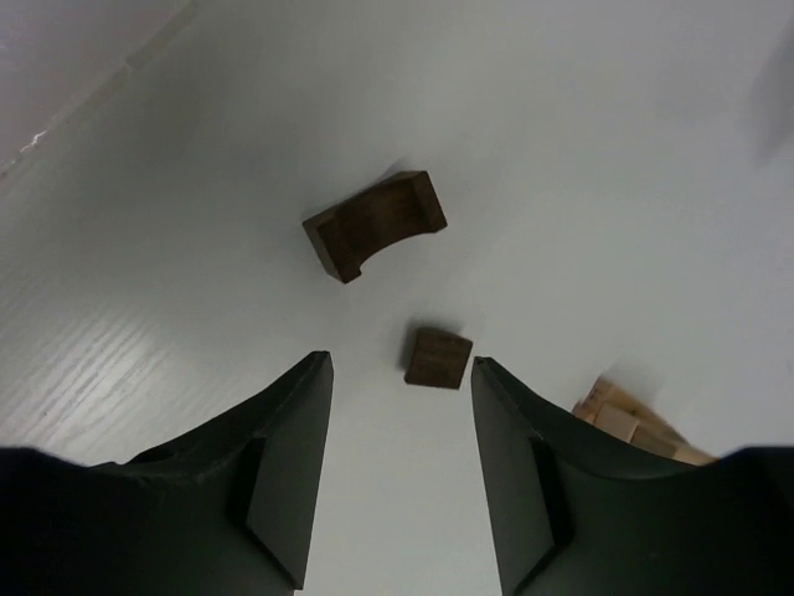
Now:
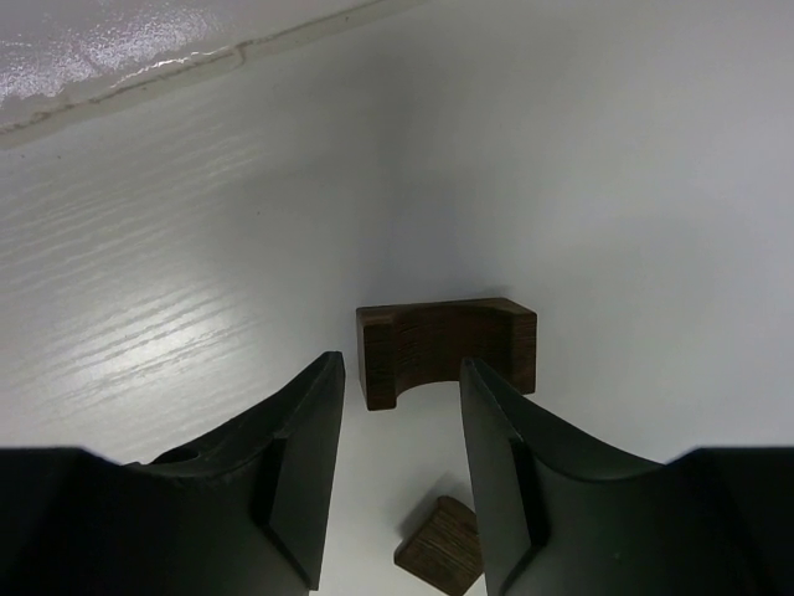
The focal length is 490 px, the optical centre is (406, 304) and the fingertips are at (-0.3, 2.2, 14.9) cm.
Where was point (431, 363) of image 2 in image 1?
[372, 235]
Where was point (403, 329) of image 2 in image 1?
[342, 220]
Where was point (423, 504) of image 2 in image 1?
[408, 338]
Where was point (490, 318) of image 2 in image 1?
[397, 188]
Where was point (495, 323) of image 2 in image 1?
[402, 190]
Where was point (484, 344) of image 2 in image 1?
[400, 208]
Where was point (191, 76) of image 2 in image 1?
[93, 102]
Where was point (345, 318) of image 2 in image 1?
[297, 231]
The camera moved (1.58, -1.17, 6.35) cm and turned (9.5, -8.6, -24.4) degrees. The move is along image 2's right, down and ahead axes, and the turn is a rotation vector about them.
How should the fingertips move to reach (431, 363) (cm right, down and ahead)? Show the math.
Match in image 1: (372, 235)
Lens distortion: small
With the camera's turn undone = (372, 235) rotated by (-9.5, 8.6, 24.4) degrees = (458, 322)
Parallax in y = 322 - 363 = -41 px
Pixels from centre = 322 - 304 = 18 px
Depth = (focal length * move down - pixels from centre * move ahead) / parallax = (490 * (-1.17) - 18 * 6.35) / (-41) = (-573.3 - 114.3) / (-41) = -687.6 / (-41) = 16.8 cm
Right of the camera = (x - centre x) * depth / focal length = (431 - 406) * 16.8 / 490 = 0.9 cm
Down from the camera = (y - centre y) * depth / focal length = (363 - 304) * 16.8 / 490 = 2.0 cm
Offset = (right, down, depth) - fingertips = (0.9, 2.0, 16.8) - (-0.3, 2.2, 14.9) = (1.2, -0.2, 1.9) cm
Between the fingers? maybe
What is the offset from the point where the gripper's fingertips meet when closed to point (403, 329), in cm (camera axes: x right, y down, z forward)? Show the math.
Match in image 1: (342, 220)
Lens distortion: small
With the camera's turn undone = (342, 220) rotated by (-9.5, 8.6, 24.4) degrees = (437, 297)
Parallax in x = 437 - 403 = 34 px
Pixels from centre = 437 - 406 = 31 px
Depth = (focal length * move right - pixels from centre * move ahead) / parallax = (490 * 1.58 - 31 * 6.35) / 34 = (774.2 - 196.85) / 34 = 577.35 / 34 = 17.0 cm
Right of the camera = (x - centre x) * depth / focal length = (403 - 406) * 17.0 / 490 = -0.1 cm
Down from the camera = (y - centre y) * depth / focal length = (329 - 304) * 17.0 / 490 = 0.9 cm
Offset = (right, down, depth) - fingertips = (-0.1, 0.9, 17.0) - (-0.3, 2.2, 14.9) = (0.2, -1.3, 2.1) cm
Between the fingers? no
